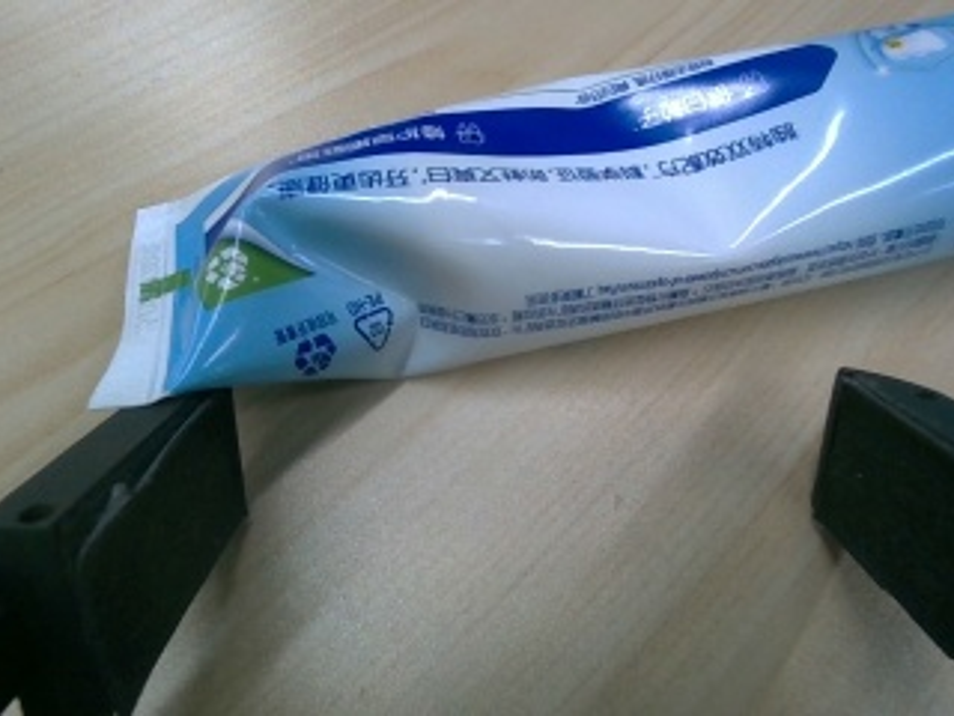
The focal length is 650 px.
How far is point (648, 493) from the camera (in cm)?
10.4
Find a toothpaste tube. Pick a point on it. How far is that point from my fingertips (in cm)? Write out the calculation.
Where the fingertips would meet: pixel (520, 401), depth ≈ 11.4 cm
Toothpaste tube: pixel (609, 225), depth ≈ 9.8 cm
Ahead = object depth − fingertip depth = 9.8 − 11.4 = -1.6 cm
Right of the fingertips ≈ 1.2 cm
Down from the fingertips ≈ -2.8 cm
Total distance = √(ahead² + right² + down²) = √((-1.6)² + 1.2² + (-2.8)²) = 3.4 cm
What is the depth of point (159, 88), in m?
0.15
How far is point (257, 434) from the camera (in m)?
0.11
